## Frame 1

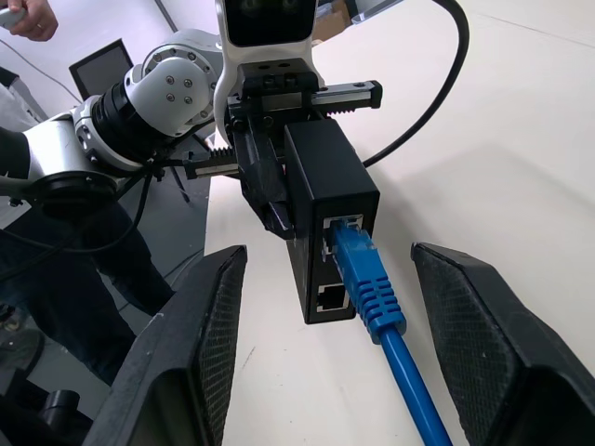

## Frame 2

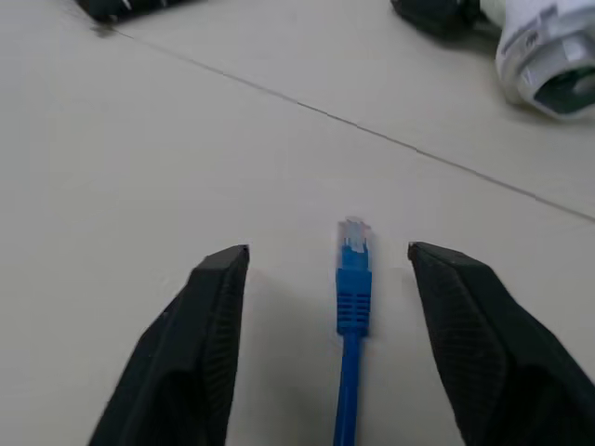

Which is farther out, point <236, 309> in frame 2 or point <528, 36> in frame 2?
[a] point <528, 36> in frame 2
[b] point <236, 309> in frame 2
a
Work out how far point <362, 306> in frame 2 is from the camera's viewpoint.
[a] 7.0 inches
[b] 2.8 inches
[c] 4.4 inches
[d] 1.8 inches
c
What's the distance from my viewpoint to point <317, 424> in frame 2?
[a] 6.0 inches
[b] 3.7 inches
b
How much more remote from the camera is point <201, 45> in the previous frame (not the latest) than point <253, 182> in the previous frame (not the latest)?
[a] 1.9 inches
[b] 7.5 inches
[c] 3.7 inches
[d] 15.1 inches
c
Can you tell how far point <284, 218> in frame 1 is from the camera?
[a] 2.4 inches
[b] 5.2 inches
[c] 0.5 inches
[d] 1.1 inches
b
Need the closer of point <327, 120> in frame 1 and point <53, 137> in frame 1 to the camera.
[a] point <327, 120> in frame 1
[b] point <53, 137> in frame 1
a
